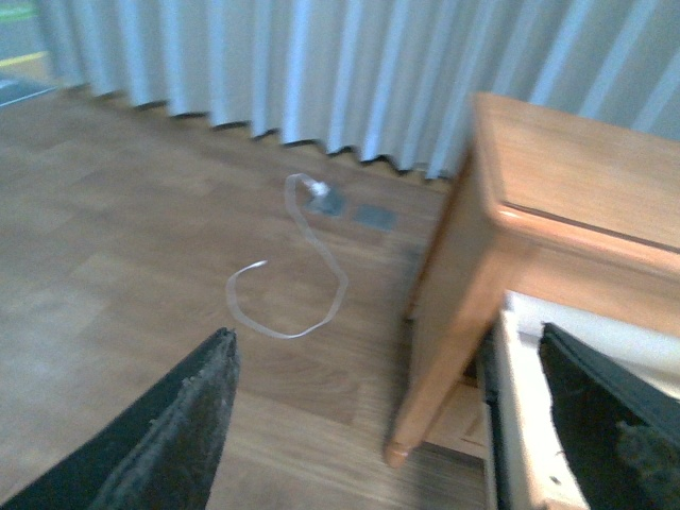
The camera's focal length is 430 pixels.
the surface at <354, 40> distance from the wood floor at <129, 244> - 95 cm
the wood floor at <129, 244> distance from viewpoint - 107 cm
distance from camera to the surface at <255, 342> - 89 cm
